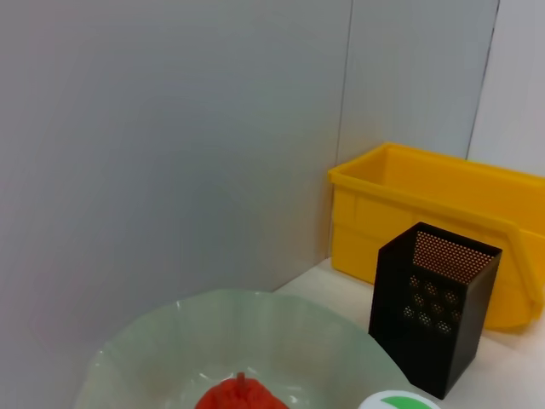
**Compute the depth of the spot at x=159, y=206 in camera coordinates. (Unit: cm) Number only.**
38.3

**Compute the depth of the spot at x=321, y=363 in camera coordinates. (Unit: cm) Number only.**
41.3

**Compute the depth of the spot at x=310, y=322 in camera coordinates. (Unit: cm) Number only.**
42.6

